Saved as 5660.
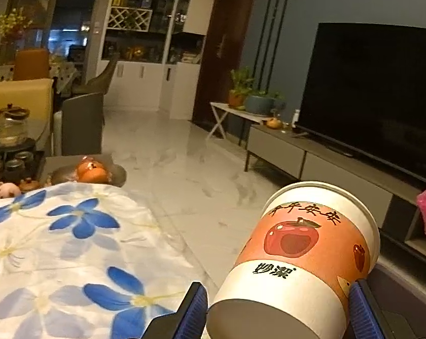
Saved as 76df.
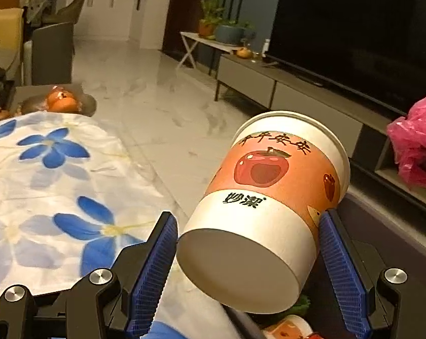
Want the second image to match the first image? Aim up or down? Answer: up
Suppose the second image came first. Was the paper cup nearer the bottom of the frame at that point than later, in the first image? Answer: no
